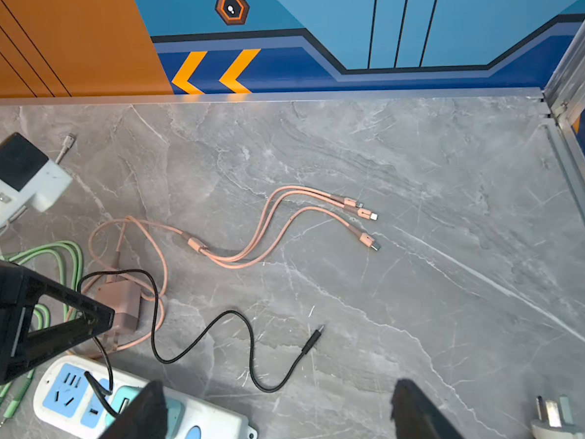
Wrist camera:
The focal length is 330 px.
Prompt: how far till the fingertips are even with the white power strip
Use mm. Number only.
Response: 98

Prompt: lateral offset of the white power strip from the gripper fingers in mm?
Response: left by 57

